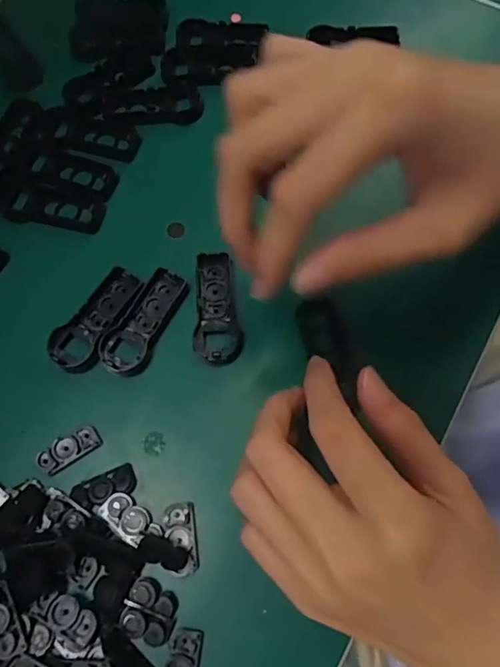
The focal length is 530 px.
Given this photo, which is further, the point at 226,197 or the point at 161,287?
the point at 161,287

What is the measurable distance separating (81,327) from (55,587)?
11.3 centimetres

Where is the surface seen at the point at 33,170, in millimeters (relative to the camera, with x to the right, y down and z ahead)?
(-116, -88, 282)

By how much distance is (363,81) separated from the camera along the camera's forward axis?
5.87 inches

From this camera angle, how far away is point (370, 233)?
0.174 m

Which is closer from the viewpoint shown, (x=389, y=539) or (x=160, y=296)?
(x=389, y=539)

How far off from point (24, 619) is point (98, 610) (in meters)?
0.028

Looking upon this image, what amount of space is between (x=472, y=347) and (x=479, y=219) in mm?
98

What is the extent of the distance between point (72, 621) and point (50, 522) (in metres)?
0.039

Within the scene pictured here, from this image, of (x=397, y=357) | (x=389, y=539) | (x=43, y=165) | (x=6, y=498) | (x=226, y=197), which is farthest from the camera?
(x=43, y=165)

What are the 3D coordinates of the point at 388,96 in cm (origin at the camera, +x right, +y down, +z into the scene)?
(3.8, -6.5, 14.4)

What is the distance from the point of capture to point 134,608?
0.687ft

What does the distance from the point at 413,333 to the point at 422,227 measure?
9.2 centimetres

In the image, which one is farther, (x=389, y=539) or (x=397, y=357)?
(x=397, y=357)

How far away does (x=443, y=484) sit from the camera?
182mm

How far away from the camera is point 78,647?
0.664ft

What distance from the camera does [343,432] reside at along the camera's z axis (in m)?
0.172

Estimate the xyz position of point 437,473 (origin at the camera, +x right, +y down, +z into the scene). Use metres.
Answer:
(0.066, 0.049, 0.184)

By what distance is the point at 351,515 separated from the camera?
16.5 cm

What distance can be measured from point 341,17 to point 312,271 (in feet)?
0.797

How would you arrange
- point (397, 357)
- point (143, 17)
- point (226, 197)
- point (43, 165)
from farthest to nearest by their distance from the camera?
point (143, 17) > point (43, 165) > point (397, 357) > point (226, 197)

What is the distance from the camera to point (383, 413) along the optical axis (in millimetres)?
185

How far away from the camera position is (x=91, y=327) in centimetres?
25.3
